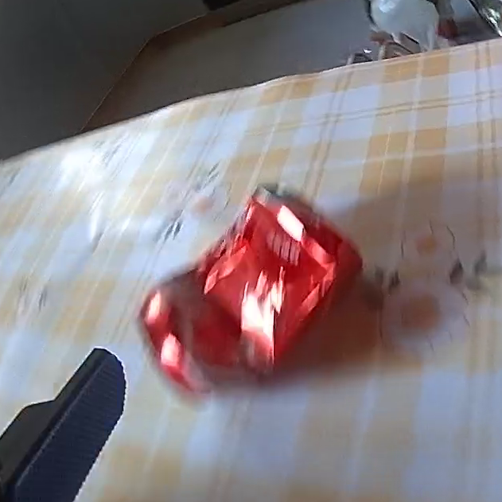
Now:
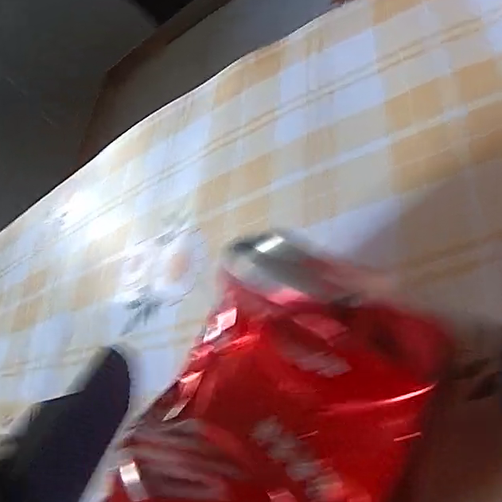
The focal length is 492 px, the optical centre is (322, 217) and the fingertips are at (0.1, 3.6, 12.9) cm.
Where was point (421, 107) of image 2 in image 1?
[393, 146]
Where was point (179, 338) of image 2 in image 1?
[195, 248]
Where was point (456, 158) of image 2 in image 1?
[400, 181]
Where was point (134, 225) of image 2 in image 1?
[176, 170]
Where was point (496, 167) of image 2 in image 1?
[420, 191]
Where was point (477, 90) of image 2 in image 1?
[429, 144]
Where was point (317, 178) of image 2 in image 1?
[315, 172]
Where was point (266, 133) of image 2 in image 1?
[290, 134]
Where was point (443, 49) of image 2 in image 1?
[419, 113]
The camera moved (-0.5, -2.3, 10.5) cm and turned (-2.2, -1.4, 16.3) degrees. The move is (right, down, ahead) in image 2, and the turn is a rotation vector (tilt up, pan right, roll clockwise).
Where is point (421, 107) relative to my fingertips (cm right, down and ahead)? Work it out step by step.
Match in image 1: (393, 146)
Lens distortion: too large to triangulate
Depth ≈ 18.6 cm
Right of the camera ≈ 3.9 cm
Down from the camera ≈ -4.3 cm
From the fingertips = (right, down, depth) - fingertips = (3.9, -4.3, 18.6) - (0.1, 3.6, 12.9) = (3.8, -7.9, 5.7) cm
Would closing now pinch that exact spot? no
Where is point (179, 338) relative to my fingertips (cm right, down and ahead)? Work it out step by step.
Match in image 1: (195, 248)
Lens distortion: small
Without the rotation = (195, 248) rotated by (2.2, 1.4, -16.3) degrees = (219, 262)
Disparity in y = 262 - 338 = -76 px
Pixels from centre = 262 - 217 = 45 px
Depth = (focal length * move down - pixels from centre * move ahead) / disparity = (492 * (-2.3) - 45 * 10.5) / (-76) = (-1131.6 - 472.5) / (-76) = -1604.1 / (-76) = 21.1 cm
Right of the camera ≈ -6.5 cm
Down from the camera ≈ 5.5 cm
From the fingertips = (right, down, depth) - fingertips = (-6.5, 5.5, 21.1) - (0.1, 3.6, 12.9) = (-6.6, 1.9, 8.2) cm
Would closing now pinch that exact spot? no
